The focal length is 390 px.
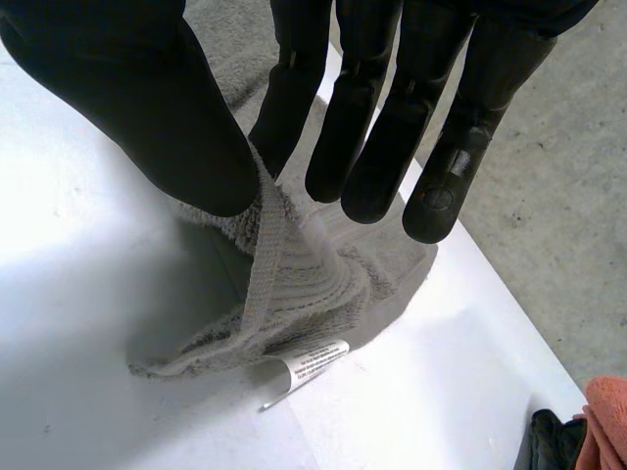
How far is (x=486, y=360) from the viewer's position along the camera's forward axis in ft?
1.277

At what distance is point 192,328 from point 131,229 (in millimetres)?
58

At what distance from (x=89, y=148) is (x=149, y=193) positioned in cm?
3.7

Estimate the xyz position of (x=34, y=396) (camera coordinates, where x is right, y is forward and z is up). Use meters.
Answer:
(-0.091, 0.126, -0.054)

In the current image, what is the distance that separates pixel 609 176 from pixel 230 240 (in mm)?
573

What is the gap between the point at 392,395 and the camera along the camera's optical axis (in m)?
0.254

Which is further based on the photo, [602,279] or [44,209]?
[602,279]

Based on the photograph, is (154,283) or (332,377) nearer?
(154,283)

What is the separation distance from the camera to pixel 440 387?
299 millimetres

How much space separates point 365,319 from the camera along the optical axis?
0.280m

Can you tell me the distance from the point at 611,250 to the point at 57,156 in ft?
2.174

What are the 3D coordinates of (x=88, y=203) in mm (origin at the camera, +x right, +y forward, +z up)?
(-105, 183, 14)

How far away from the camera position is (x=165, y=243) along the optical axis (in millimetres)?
200

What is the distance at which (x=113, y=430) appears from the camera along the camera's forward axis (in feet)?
0.444

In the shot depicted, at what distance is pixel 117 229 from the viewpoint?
185mm

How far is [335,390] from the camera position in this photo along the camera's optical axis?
0.727 feet
